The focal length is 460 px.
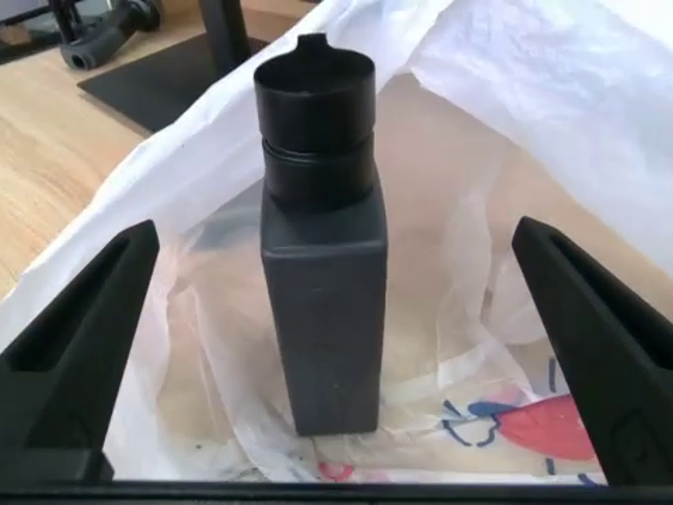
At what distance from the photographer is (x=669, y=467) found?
0.239 feet

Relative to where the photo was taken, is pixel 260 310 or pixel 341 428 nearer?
pixel 341 428

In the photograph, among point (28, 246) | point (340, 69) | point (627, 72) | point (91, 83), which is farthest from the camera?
point (91, 83)

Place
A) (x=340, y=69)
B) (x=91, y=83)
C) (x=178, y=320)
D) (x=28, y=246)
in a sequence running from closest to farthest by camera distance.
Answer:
(x=340, y=69) → (x=178, y=320) → (x=28, y=246) → (x=91, y=83)

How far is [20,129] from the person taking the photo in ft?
1.301

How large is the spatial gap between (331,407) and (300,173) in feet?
0.290

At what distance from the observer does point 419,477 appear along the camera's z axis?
0.165 m

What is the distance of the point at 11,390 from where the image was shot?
2.61 inches

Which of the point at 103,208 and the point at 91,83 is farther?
the point at 91,83

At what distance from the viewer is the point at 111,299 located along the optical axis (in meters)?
0.088

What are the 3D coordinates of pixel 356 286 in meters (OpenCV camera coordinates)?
(0.005, 0.009, 0.116)

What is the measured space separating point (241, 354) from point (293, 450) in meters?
0.046

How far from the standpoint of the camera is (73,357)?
7.3 cm

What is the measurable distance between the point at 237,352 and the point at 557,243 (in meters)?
0.133

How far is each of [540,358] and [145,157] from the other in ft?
0.559

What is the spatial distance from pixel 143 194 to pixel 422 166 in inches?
5.27

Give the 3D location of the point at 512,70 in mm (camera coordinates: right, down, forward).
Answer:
(54, -56, 146)

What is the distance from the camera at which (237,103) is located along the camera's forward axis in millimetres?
150

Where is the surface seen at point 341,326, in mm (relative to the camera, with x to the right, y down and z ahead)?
(1, 20, 127)

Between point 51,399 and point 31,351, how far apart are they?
14 millimetres

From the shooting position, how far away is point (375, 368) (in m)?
0.143

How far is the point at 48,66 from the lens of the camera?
1.662 feet

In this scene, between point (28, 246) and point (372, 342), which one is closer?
point (372, 342)
